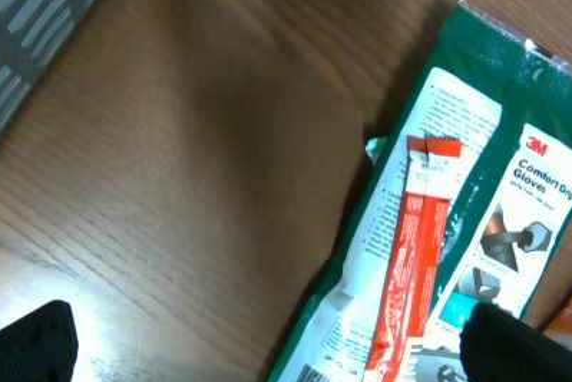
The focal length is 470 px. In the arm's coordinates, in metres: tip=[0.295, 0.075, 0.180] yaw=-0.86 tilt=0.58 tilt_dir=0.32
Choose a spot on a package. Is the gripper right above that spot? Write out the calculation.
Package: pixel (502, 98)
Where the gripper would land: (187, 240)
Gap right in the image ≈ 0.179 m
Gap up in the image ≈ 0.087 m
Image right, in the arm's axes = (cos(yaw), sin(yaw)) = (cos(-0.86), sin(-0.86)) = (0.652, -0.758)
Image up, in the arm's axes = (-sin(yaw), cos(yaw)) = (0.758, 0.652)
Move = gap right * image right + gap up * image up = 0.179 * (0.652, -0.758) + 0.087 * (0.758, 0.652) = (0.183, -0.079) m
Goal = tip + move = (0.295, 0.075) + (0.183, -0.079) = (0.478, -0.004) m
Distance to move = sqrt(0.183^2 + (-0.079)^2) = 0.199 m
Lined up (within 0.02 m)? 0.199 >= 0.02, so no
